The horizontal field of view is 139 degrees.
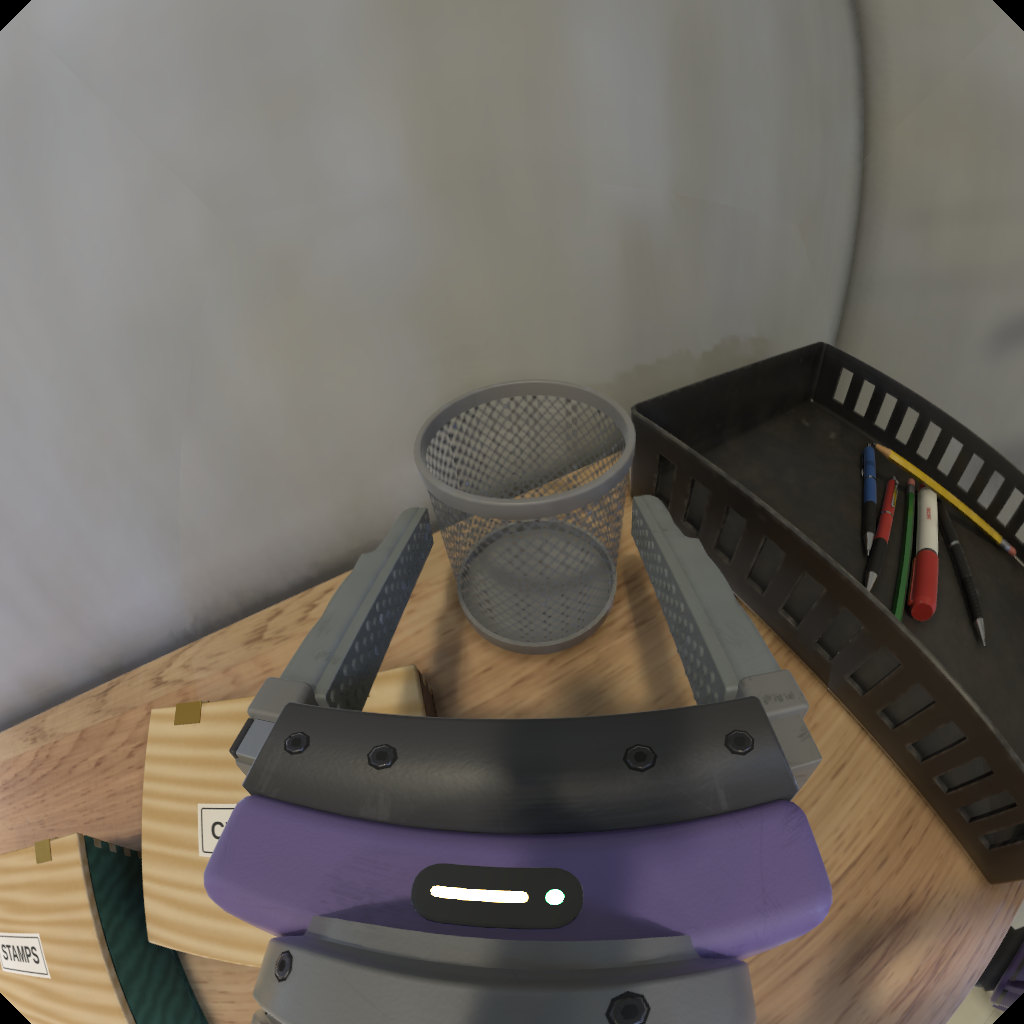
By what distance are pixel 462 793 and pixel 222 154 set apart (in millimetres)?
214

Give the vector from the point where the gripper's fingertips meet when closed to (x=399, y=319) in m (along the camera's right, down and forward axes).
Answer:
(-0.061, -0.095, 0.014)

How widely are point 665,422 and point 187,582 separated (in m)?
0.304

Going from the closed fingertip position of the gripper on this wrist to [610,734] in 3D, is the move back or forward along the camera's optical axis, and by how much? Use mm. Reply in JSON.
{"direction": "back", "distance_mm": 113}

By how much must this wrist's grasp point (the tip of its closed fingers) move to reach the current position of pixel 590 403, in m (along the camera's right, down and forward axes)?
(0.026, -0.049, 0.005)

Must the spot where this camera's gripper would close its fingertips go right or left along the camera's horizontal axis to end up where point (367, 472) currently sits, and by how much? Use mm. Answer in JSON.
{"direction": "left", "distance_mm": 87}

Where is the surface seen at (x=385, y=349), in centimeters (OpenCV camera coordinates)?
(-6.1, -7.8, 18.8)

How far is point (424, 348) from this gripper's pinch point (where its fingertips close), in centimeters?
10.4

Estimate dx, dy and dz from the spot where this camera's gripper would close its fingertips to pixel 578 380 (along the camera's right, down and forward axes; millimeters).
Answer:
(35, -87, 90)

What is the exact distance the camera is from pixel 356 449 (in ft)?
0.696

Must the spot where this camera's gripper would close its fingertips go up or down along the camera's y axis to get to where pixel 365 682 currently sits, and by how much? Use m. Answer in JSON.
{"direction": "down", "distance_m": 0.040}

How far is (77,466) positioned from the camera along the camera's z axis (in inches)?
5.03

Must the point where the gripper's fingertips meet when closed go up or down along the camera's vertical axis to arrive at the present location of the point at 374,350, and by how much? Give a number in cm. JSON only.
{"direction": "up", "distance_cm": 8.1}

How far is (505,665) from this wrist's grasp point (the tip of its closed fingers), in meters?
0.072

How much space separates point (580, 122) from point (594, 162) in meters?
0.025

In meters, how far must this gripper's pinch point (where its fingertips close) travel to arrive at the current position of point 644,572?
0.087

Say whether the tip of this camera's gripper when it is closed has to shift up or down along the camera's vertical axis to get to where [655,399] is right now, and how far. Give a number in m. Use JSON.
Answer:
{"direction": "up", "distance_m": 0.067}

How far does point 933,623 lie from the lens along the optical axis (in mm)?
155

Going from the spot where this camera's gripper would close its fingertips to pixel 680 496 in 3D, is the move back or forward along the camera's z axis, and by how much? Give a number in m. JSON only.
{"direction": "forward", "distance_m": 0.042}

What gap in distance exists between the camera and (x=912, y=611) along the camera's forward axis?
15.9 centimetres
